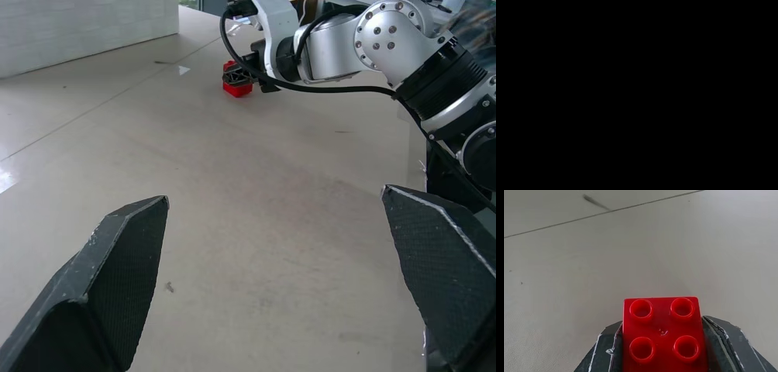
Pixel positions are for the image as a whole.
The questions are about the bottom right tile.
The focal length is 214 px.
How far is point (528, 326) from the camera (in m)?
0.118
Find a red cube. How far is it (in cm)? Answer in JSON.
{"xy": [662, 338], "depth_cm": 7.9}
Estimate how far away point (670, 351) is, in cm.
7.7
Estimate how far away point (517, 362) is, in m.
0.108
